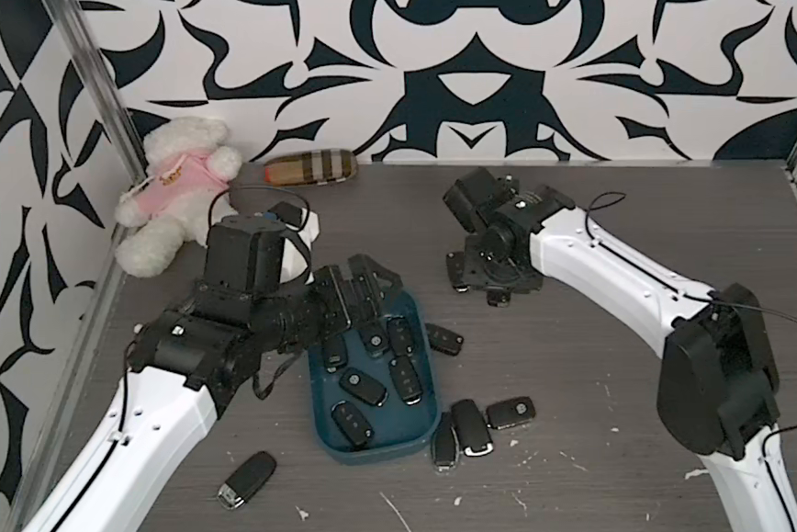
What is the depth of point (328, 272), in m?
0.67
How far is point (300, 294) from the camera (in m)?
0.67
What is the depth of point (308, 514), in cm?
85.5
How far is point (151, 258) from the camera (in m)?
0.99
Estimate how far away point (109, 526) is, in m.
0.44
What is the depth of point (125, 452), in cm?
46.9
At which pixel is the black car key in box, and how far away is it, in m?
(402, 346), 0.980 m
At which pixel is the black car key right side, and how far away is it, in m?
(405, 368), 0.960 m
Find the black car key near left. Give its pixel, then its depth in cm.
(253, 477), 87.0 cm
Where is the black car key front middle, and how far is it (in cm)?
(476, 438), 90.2 cm
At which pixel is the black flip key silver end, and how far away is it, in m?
(444, 451), 0.895 m
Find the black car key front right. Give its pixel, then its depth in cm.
(518, 412), 92.4 cm
